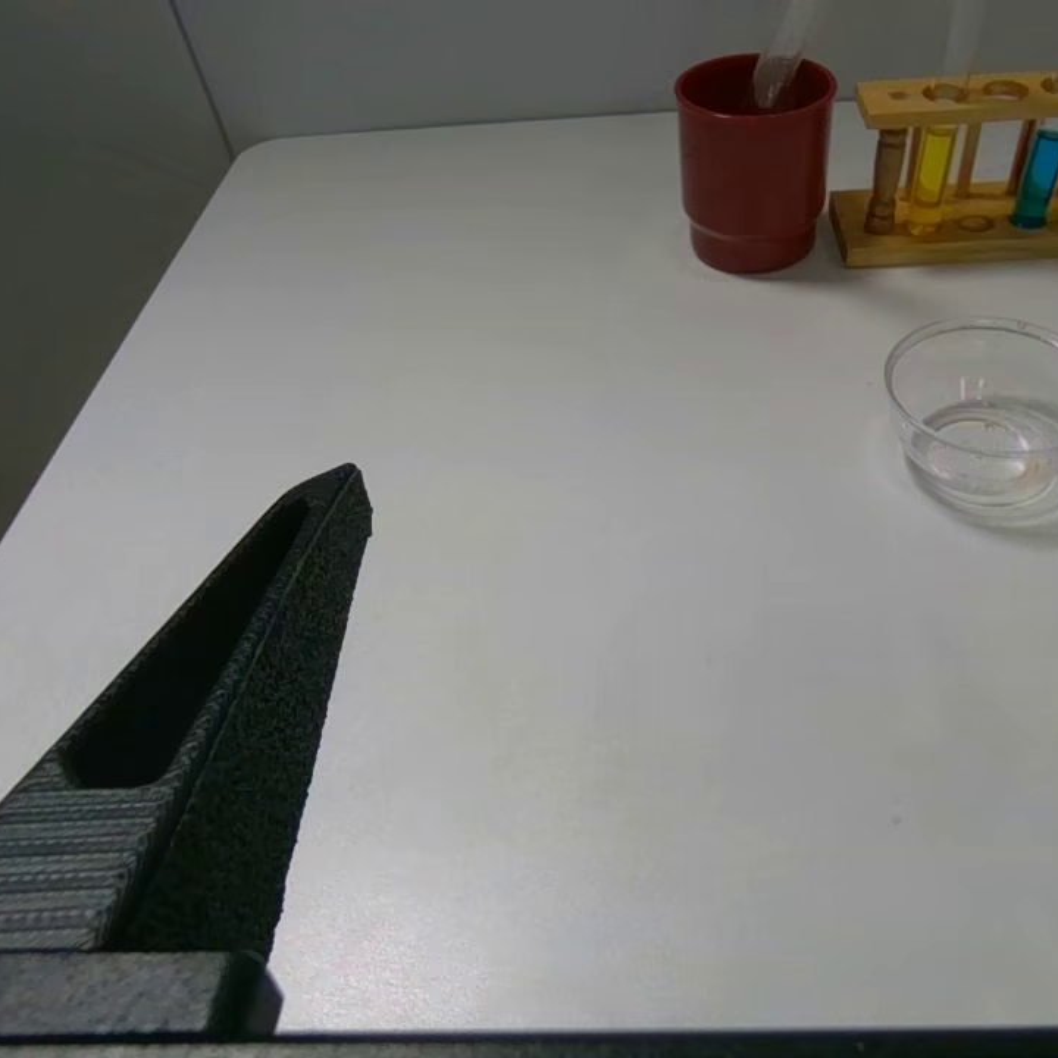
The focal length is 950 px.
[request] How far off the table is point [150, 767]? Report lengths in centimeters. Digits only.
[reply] 21.3
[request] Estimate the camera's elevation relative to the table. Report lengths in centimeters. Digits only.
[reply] 28.0
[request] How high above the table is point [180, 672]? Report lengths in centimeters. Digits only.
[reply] 21.1
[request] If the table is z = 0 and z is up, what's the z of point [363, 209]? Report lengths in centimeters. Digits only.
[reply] 0.0
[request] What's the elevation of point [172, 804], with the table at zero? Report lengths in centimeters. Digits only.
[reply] 21.4
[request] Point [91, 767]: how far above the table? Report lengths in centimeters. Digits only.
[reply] 21.4
